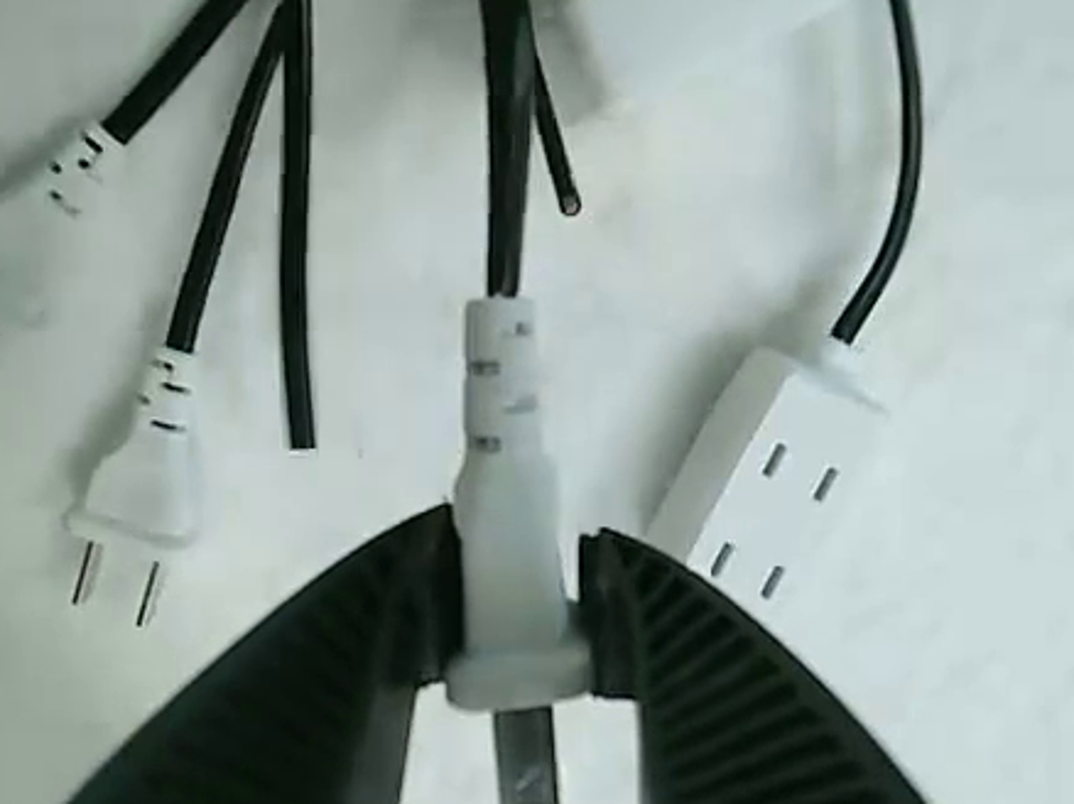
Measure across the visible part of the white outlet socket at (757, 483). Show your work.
Real size ≈ 3.1 cm
Endpoints: (687, 455), (837, 516)
Size in pixels = √((837 − 687)² + (516 − 455)²) = 162 px
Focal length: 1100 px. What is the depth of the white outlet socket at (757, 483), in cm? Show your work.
Depth = focal length × real size / size in pixels = 1100 × 3.1 / 162 = 21.0 cm
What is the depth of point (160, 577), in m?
0.212
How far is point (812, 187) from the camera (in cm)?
21.3
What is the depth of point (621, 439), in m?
0.220
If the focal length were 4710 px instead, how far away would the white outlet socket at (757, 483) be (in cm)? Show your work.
Depth = focal length × real size / size in pixels = 4710 × 3.1 / 162 = 90.1 cm
